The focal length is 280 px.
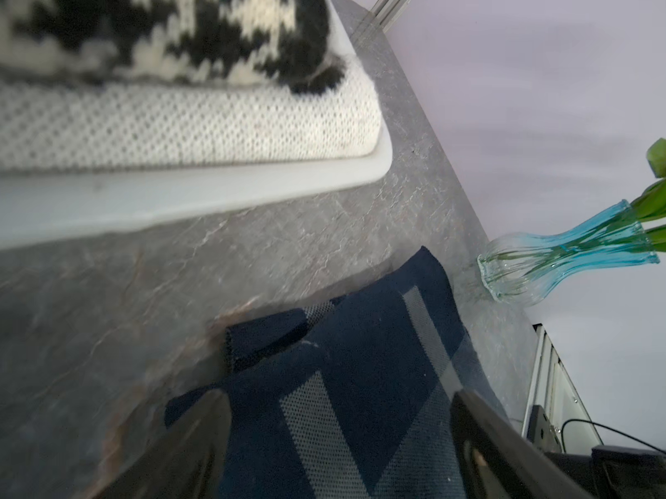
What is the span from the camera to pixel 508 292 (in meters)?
0.439

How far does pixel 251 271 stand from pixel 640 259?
18.01 inches

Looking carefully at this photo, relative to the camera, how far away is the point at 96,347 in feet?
0.439

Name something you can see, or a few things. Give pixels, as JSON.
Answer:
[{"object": "blue glass vase", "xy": [567, 255]}]

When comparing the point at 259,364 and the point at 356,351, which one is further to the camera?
the point at 356,351

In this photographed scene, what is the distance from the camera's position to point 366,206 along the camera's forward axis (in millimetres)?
317

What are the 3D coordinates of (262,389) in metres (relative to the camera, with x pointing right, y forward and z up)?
(-0.042, 0.167, -0.077)

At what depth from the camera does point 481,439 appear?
3.03 inches

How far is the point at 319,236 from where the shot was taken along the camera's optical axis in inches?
9.99

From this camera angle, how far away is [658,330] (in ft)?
1.615

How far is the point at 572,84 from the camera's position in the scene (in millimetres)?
467

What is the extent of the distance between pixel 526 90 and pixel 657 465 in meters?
0.521

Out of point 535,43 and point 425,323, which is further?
point 535,43

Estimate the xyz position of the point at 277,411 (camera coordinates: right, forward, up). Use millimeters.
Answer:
(-34, 168, -90)

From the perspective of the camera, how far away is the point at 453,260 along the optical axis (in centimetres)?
41.5

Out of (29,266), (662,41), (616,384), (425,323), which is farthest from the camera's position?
(616,384)

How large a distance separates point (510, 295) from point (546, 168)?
253mm

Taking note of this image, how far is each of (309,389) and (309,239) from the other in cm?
11.1
